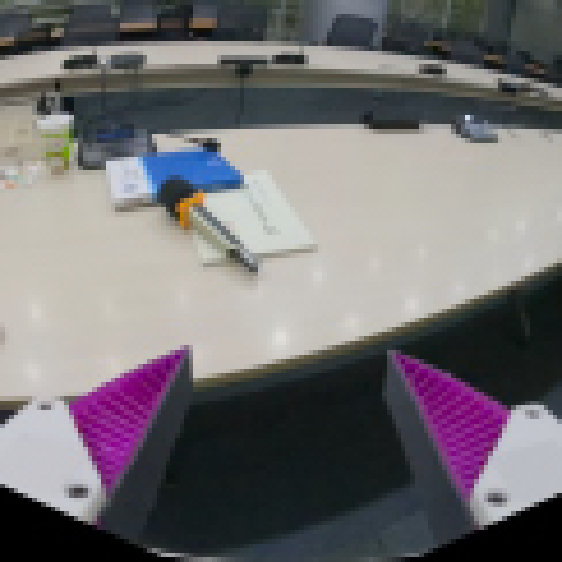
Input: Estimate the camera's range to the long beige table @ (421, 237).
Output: 32.4 in
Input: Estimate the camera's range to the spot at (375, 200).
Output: 36.4 in
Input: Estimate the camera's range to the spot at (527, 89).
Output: 109.5 in
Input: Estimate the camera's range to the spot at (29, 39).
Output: 84.6 in
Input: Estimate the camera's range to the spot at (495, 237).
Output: 33.7 in
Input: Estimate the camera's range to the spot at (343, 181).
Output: 38.6 in
